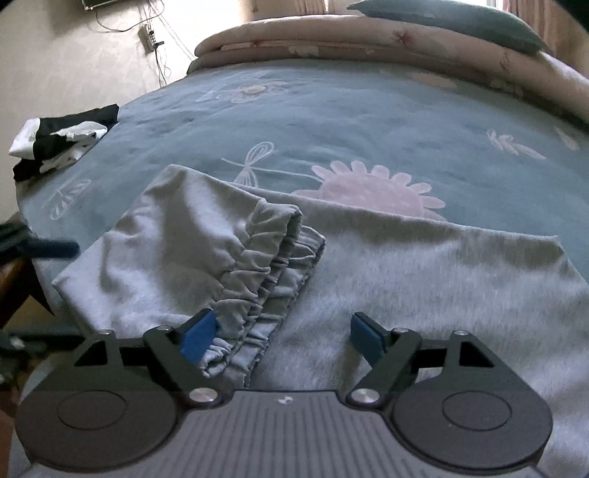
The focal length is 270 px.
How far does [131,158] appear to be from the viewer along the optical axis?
403mm

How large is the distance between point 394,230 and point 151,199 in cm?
22.5

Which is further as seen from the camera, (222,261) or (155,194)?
(155,194)

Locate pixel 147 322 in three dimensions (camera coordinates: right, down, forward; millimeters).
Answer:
(-80, 40, 141)

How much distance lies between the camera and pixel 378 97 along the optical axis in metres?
0.430

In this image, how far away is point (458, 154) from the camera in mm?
281

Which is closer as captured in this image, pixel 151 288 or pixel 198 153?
pixel 151 288

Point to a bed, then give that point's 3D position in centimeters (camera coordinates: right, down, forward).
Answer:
(331, 121), at (6.6, -19.2, 36.4)

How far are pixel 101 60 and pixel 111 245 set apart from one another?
1.617 m

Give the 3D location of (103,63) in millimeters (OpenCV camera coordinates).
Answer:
(-1048, -1095, 1020)

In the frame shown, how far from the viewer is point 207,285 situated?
0.566ft

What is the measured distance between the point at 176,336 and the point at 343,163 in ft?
0.826

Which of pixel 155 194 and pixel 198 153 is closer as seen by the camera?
pixel 155 194

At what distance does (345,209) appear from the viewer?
0.707 feet

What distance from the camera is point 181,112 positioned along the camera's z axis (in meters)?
0.515

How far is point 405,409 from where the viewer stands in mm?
50

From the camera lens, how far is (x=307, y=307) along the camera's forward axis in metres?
0.171

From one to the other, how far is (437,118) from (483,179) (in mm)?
183

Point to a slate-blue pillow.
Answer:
(452, 22)

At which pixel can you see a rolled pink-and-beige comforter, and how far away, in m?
(368, 40), 0.659 m
